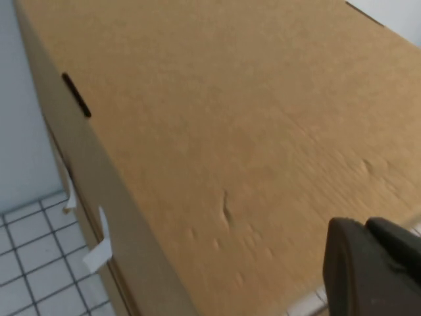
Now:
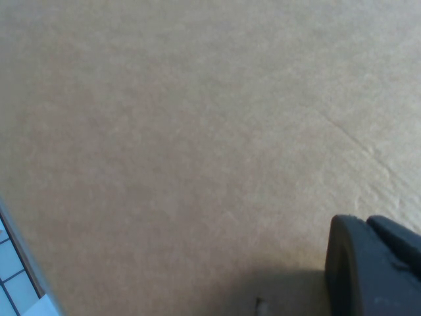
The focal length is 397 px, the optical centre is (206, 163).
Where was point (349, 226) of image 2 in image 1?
on the gripper
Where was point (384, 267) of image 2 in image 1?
on the gripper
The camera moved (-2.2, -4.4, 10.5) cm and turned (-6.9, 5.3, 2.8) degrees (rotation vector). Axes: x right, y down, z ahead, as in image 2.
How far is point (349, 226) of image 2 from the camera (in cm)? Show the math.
In image 1: it moves with the camera, so can't triangulate
Estimated depth ≈ 10.5 cm
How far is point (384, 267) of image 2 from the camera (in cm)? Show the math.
In image 1: it moves with the camera, so can't triangulate
Estimated depth ≈ 8.5 cm
